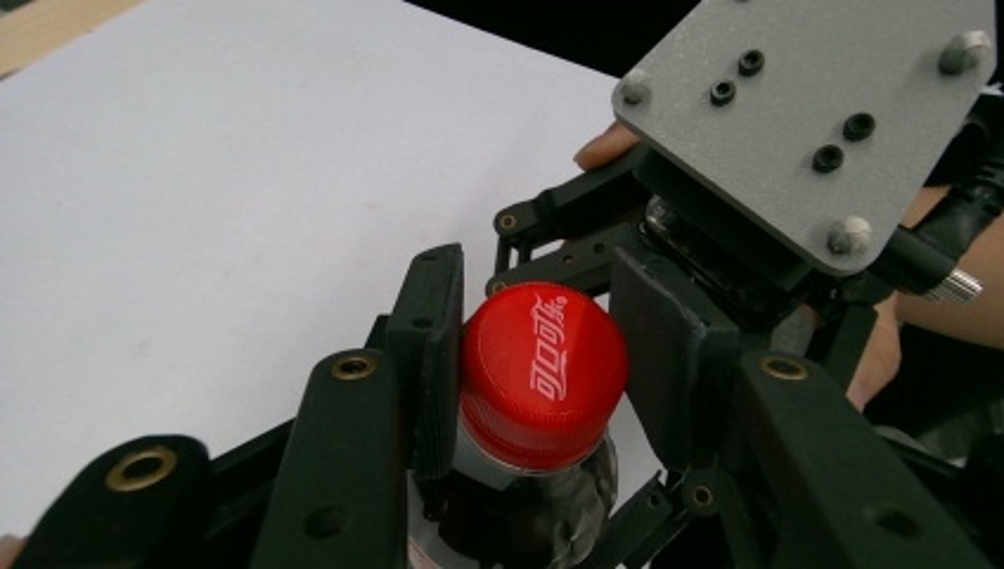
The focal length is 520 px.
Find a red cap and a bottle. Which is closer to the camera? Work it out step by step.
Red cap: pixel (541, 349), depth ≈ 8.8 cm
Bottle: pixel (515, 513), depth ≈ 11.5 cm
Compare the depths: 8.8 < 11.5
Closer to the camera: red cap
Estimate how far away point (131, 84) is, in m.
0.37
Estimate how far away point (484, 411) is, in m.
0.09
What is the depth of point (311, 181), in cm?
34.8
